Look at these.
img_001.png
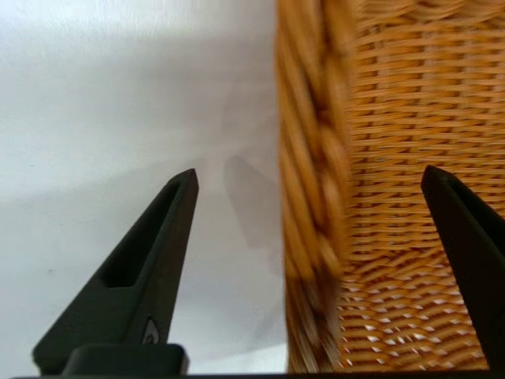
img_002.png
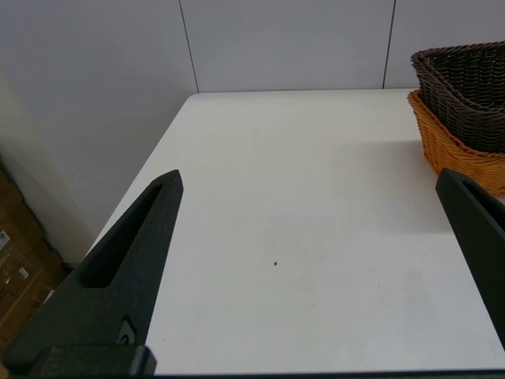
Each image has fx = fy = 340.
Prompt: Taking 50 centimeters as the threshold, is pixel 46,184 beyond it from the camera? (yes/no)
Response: yes

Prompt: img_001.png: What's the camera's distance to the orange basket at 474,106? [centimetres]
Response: around 15.8 centimeters

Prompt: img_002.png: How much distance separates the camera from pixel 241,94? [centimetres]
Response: around 70.8 centimeters

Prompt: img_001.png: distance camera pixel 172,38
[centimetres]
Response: around 13.2 centimeters

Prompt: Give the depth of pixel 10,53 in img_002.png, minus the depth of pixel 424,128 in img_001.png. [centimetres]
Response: 53.9 centimeters

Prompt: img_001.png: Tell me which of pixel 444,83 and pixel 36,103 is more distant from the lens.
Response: pixel 444,83

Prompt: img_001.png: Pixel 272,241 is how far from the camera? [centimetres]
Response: around 17.4 centimeters

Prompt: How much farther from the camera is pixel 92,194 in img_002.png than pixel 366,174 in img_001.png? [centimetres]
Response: 75.0 centimeters

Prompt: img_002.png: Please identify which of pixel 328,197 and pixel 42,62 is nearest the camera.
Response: pixel 328,197

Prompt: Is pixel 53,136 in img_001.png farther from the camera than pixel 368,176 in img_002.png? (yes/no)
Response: no

